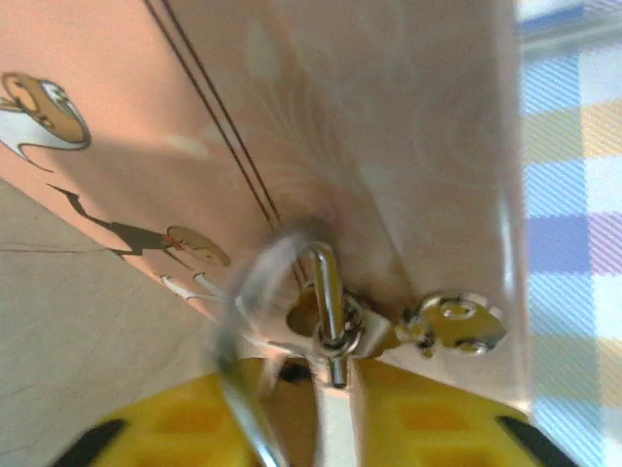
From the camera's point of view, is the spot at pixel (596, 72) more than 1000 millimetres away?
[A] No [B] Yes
A
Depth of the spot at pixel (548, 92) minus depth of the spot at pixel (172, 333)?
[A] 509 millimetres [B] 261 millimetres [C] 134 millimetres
A
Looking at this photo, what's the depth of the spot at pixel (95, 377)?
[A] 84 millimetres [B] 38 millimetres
A
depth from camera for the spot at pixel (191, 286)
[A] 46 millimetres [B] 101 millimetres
B
